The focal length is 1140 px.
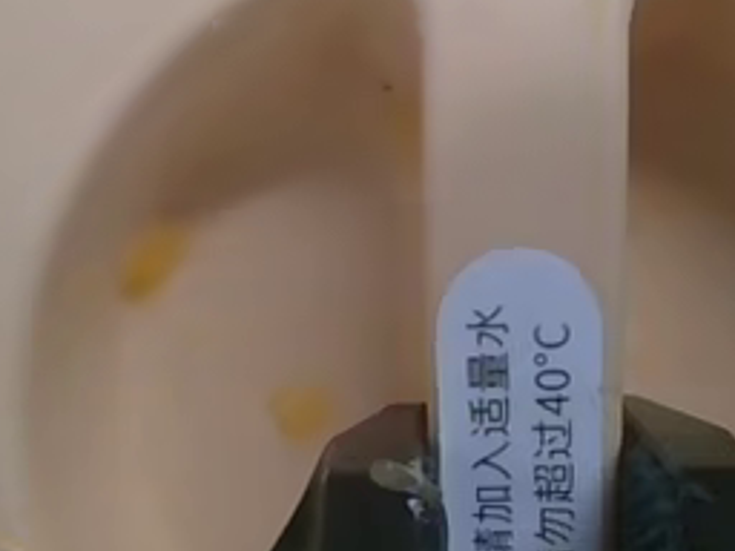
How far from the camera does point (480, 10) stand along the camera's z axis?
0.306 ft

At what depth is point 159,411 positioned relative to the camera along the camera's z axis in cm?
11.2

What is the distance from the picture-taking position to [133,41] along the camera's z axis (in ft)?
0.32

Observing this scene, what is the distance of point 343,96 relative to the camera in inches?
4.22

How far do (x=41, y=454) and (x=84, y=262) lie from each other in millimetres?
18

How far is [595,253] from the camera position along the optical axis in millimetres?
91

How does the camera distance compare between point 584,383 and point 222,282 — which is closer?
point 584,383

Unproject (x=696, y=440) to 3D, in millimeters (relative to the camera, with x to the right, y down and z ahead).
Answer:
(25, 13, 86)

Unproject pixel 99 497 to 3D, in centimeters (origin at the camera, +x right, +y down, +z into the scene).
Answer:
(-2.6, 2.1, 10.7)

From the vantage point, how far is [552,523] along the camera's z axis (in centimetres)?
8.9

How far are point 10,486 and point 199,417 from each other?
21mm

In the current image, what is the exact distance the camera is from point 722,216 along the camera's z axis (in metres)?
0.12

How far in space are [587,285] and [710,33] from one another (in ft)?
0.10

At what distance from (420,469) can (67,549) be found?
0.126 feet

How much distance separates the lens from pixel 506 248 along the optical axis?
0.09m

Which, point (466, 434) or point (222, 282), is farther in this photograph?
point (222, 282)

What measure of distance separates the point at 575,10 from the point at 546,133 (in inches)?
0.43

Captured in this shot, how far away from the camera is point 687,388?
0.12 meters

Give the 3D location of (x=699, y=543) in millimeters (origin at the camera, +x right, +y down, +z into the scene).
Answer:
(22, 18, 73)
